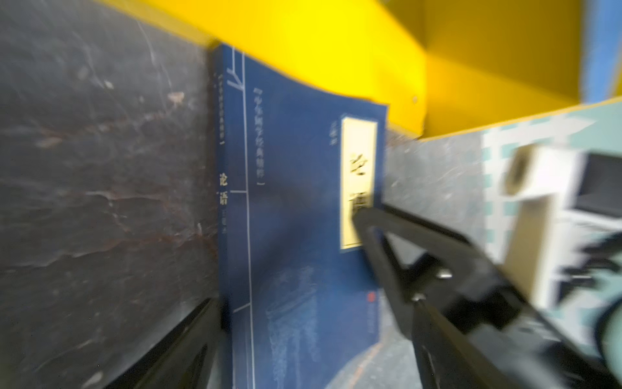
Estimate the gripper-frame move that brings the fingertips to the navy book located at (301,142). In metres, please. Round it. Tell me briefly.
Shift 0.01 metres left, 0.05 metres up and 0.07 metres forward.
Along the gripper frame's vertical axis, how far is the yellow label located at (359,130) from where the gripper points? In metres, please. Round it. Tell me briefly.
Go 0.05 metres up.
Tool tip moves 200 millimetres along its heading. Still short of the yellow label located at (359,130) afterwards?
no
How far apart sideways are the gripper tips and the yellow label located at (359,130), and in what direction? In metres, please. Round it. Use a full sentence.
The left/right displacement of the yellow label located at (359,130) relative to the tool tip is 0.04 metres right.
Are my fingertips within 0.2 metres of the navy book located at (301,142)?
yes
